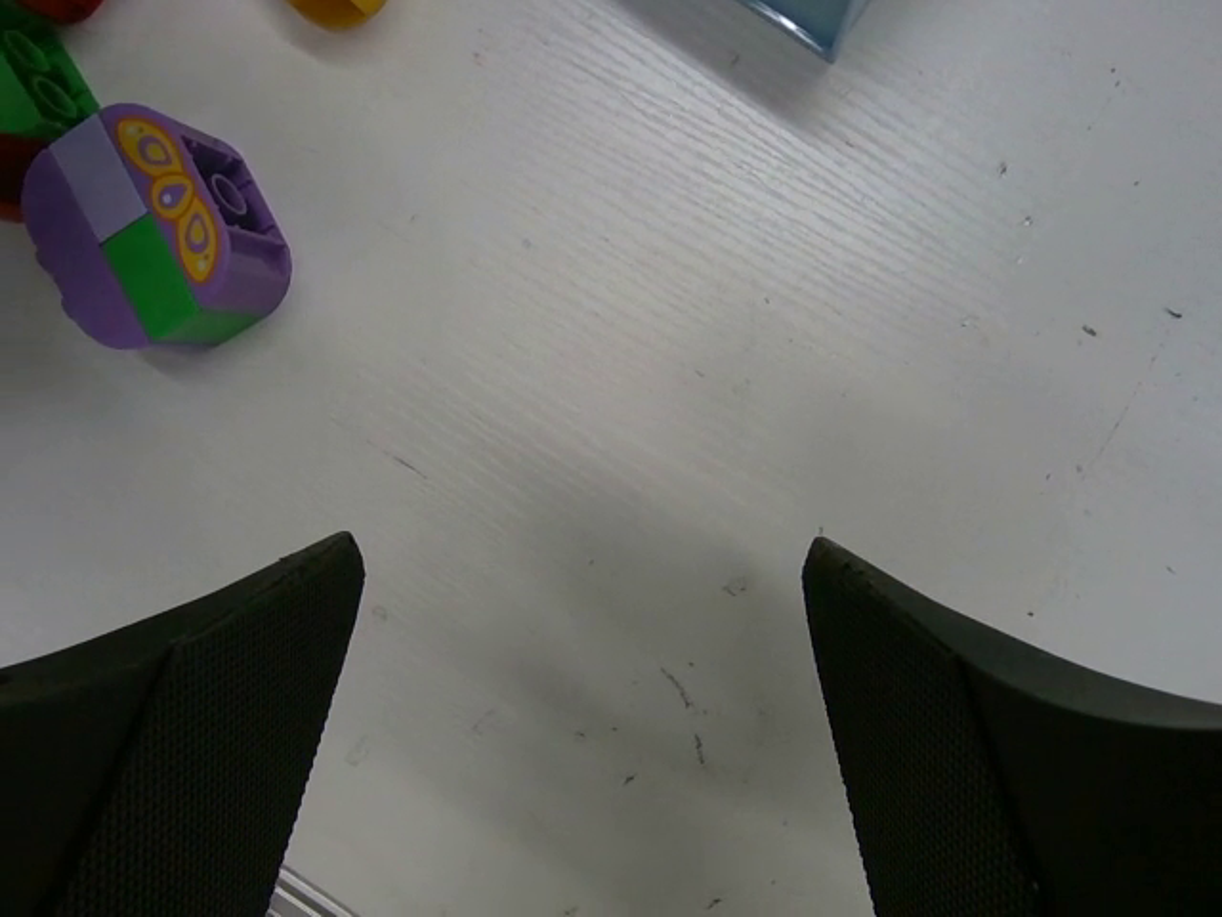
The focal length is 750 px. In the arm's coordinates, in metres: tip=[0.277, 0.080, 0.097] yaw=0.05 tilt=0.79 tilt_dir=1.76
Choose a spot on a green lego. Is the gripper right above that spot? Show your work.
Green lego: pixel (138, 253)
Where the gripper would land: (633, 493)
Gap right in the image ≈ -0.143 m
Gap up in the image ≈ 0.071 m
Image right, in the arm's axes = (cos(yaw), sin(yaw)) = (cos(0.05), sin(0.05)) = (0.999, 0.050)
Image up, in the arm's axes = (-sin(yaw), cos(yaw)) = (-0.050, 0.999)
Move = gap right × image right + gap up × image up = -0.143 × (0.999, 0.050) + 0.071 × (-0.050, 0.999) = (-0.146, 0.064) m
Goal = tip + move = (0.277, 0.080) + (-0.146, 0.064) = (0.131, 0.144) m
Length of the move = √((-0.146)² + 0.064²) = 0.159 m
Lined up (within 0.02 m)? 0.159 ≥ 0.02, so no
